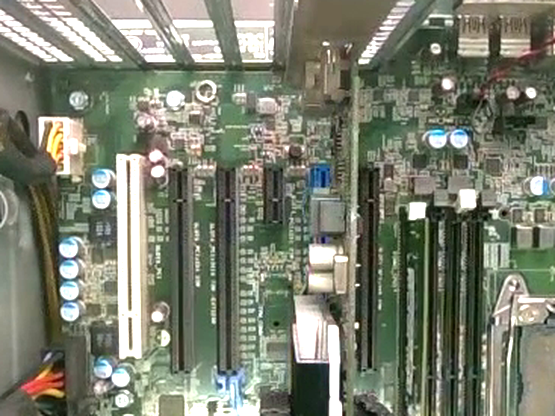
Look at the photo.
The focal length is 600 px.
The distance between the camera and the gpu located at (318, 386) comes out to 13 cm.
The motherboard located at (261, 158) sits 26 cm from the camera.
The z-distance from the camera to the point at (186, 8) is 18 cm.
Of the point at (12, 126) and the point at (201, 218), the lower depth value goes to the point at (12, 126).
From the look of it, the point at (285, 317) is 26 cm from the camera.
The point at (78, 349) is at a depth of 25 cm.
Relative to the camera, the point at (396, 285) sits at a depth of 26 cm.
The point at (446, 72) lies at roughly 26 cm from the camera.
